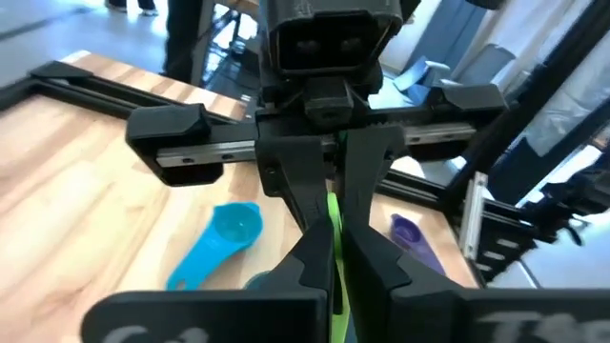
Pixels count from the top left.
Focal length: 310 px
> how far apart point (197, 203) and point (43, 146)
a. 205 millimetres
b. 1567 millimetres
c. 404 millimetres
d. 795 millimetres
a
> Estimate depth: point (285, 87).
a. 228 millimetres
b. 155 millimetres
b
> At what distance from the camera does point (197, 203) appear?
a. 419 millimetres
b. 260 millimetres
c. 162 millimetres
a
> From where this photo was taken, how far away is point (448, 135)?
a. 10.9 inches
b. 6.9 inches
b
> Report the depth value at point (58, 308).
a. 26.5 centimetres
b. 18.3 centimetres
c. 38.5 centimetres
a
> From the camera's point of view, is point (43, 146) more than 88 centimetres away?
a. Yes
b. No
b
